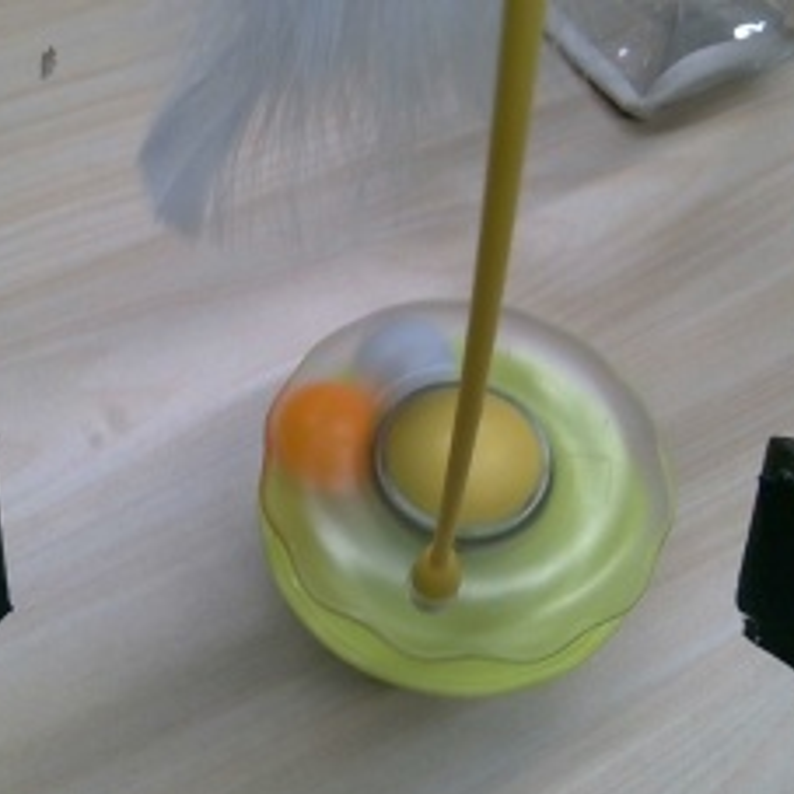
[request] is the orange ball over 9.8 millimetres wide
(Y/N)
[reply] Y
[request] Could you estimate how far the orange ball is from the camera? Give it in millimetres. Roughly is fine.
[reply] 162
